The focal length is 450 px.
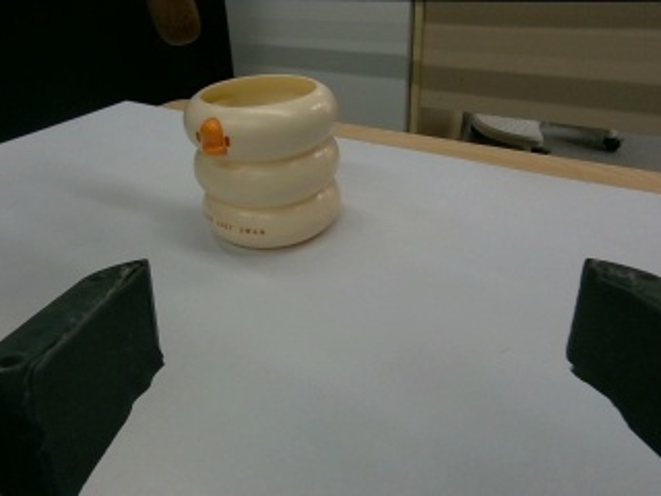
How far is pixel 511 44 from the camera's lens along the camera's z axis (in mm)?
1295

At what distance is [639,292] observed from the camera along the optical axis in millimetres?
79

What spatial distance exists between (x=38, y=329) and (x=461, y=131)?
2.150m

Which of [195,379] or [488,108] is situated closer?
[195,379]

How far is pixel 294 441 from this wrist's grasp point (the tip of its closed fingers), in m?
0.115

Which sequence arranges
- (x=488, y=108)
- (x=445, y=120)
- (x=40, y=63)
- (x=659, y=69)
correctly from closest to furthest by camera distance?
(x=40, y=63) < (x=659, y=69) < (x=488, y=108) < (x=445, y=120)

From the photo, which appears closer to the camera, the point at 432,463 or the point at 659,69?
the point at 432,463

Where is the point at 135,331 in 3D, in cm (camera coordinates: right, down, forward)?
(-3.5, 1.5, 7.9)

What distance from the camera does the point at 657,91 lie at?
1180 mm

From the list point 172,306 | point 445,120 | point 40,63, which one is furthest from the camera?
point 445,120

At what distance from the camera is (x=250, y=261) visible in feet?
1.004

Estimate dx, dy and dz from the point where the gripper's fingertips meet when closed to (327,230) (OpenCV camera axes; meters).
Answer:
(-0.009, -0.019, 0.223)

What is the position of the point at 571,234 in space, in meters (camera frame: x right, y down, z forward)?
(0.169, -0.009, 0.317)

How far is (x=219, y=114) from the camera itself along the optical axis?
0.868ft

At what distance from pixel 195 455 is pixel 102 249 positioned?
19.7cm

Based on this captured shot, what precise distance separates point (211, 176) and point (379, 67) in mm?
1350

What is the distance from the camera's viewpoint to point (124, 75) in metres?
1.165

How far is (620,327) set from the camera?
82mm

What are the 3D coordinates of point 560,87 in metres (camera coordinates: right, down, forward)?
(0.660, -0.459, 1.290)

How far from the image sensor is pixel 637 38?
1.137 metres

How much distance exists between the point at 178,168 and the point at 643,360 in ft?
1.418

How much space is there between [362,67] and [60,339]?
5.266 ft

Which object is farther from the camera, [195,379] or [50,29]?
[50,29]

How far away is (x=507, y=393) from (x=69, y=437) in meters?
0.194

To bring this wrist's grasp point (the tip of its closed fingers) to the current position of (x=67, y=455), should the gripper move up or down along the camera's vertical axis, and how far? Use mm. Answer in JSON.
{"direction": "down", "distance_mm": 23}

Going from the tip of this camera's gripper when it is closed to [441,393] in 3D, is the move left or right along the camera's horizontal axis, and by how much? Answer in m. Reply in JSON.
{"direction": "right", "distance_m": 0.045}

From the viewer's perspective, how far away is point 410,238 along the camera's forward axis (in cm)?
32.2
